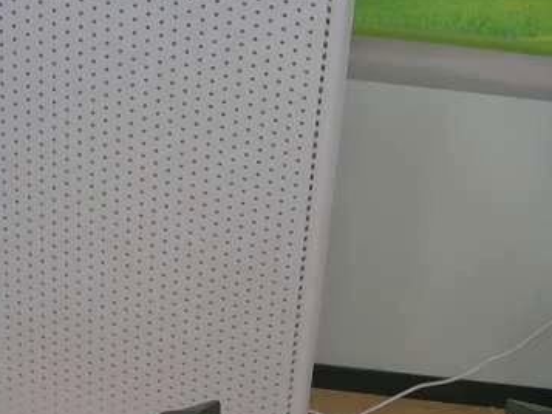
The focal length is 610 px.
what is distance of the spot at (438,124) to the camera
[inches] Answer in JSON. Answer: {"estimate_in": 49.7}
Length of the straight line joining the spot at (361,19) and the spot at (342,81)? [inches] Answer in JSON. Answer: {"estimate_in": 19.0}
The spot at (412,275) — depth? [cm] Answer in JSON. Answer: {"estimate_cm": 131.7}
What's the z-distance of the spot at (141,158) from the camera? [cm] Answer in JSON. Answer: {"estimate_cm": 83.2}
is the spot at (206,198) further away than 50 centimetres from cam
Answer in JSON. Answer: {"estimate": true}
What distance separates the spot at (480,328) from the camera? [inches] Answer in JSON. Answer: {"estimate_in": 51.8}
